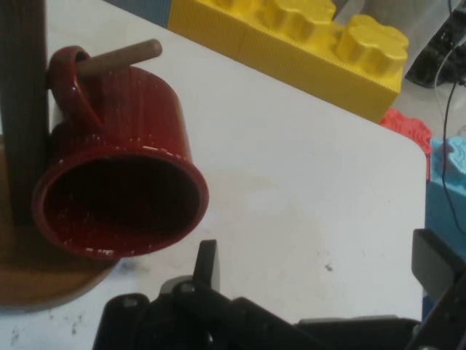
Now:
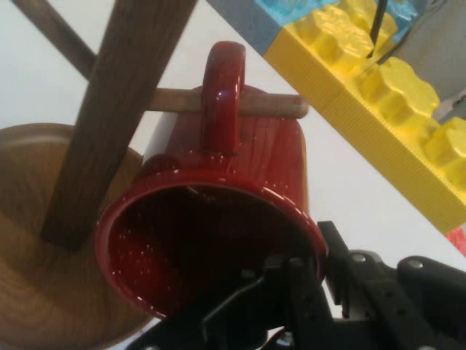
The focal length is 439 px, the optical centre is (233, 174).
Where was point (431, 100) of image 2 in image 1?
[327, 7]
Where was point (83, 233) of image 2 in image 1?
hidden
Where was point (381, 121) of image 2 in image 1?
[291, 43]
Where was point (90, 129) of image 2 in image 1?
[6, 114]
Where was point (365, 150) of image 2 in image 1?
[287, 74]
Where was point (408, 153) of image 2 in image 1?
[323, 62]
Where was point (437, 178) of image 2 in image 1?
[355, 74]
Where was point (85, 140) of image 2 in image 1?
[6, 125]
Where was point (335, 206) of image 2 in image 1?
[257, 123]
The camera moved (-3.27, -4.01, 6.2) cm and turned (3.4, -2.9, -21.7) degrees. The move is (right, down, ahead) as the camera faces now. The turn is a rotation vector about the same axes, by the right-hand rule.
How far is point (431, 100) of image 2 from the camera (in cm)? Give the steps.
In image 1: (327, 7)
Lens distortion: small
With the camera's turn undone = (327, 7) rotated by (-3.4, 2.9, 21.7) degrees = (399, 83)
Disparity in x = 399 - 431 = -32 px
Pixels from centre = 399 - 233 = 166 px
Depth = (focal length * move right - pixels from centre * move ahead) / disparity = (439 * (-3.27) - 166 * 6.2) / (-32) = (-1435.53 - 1029.2) / (-32) = -2464.73 / (-32) = 77.0 cm
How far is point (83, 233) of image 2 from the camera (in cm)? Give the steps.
In image 1: hidden, so can't triangulate
Estimated depth: about 25.2 cm
